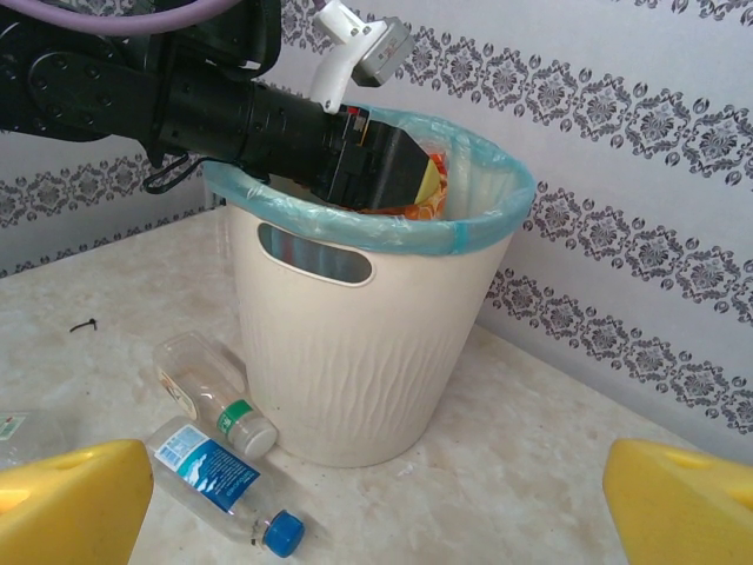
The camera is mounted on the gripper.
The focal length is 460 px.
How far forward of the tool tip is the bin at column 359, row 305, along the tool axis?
22.5 cm ahead.
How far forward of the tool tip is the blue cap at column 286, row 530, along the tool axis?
18.5 cm ahead.
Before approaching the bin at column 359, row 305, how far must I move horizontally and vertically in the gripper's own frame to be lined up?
The in-plane displacement from the gripper axis to the bin at column 359, row 305 amounts to 1.2 cm to the left and 8.4 cm down.
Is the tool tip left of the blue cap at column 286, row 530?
No
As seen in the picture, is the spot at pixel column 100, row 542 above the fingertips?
No.
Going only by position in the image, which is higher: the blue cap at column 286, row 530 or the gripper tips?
The gripper tips are higher in the image.
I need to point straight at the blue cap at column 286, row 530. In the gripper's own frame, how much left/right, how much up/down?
You'd move 7.4 cm to the left and 27.2 cm down.
